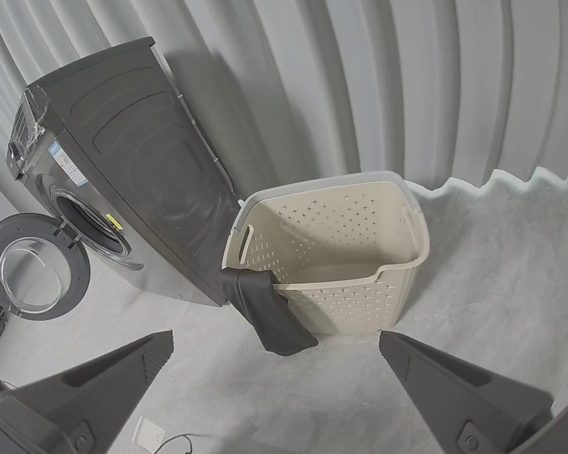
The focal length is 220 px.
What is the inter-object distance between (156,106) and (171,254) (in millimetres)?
418

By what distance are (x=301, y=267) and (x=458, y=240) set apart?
0.56 meters

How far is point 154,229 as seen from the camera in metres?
0.52

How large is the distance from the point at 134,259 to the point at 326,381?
675 millimetres

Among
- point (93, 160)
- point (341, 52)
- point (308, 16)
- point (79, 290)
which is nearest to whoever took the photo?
point (93, 160)

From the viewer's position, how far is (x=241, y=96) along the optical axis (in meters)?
0.69

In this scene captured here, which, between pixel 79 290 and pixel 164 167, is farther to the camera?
pixel 79 290

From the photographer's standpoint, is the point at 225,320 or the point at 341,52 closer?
the point at 341,52

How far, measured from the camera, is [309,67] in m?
0.59

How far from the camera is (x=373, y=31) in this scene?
1.518 feet

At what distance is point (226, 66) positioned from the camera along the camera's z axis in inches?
24.79

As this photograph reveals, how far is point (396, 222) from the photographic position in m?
0.50

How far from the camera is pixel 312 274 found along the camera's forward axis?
2.527ft

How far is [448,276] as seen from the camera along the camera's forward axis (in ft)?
1.94

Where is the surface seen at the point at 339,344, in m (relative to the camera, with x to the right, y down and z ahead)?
(0.158, 0.330, 0.578)

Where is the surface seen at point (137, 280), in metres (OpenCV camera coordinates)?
(-0.620, 0.232, 0.827)

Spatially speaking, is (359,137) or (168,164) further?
(359,137)

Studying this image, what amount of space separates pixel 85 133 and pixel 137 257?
390 millimetres

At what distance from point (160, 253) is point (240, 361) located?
0.41 m

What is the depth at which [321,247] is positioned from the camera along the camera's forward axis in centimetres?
69.4

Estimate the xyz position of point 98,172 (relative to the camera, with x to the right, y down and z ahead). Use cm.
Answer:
(-39.4, -11.5, 37.6)

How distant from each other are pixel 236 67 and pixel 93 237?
0.81 metres

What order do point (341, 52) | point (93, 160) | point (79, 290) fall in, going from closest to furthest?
point (93, 160) → point (341, 52) → point (79, 290)
